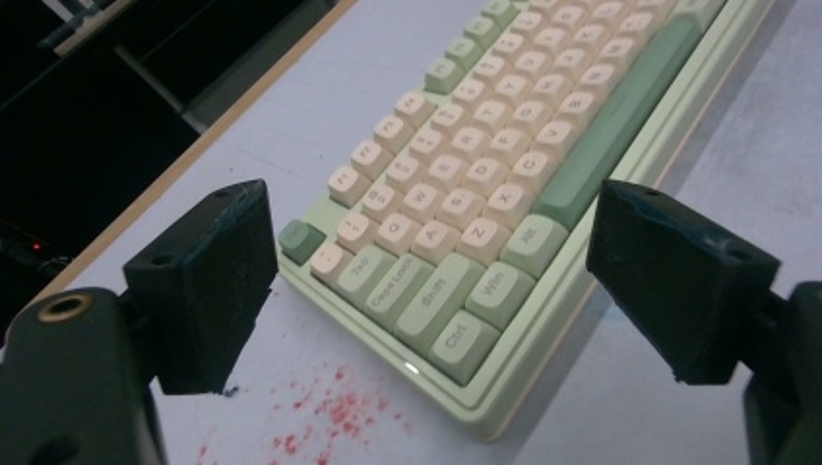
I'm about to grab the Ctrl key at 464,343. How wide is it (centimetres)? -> Looks like 1.6 centimetres.
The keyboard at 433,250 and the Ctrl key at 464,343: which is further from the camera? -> The keyboard is further away.
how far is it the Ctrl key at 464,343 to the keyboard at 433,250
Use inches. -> About 1.7 inches apart.
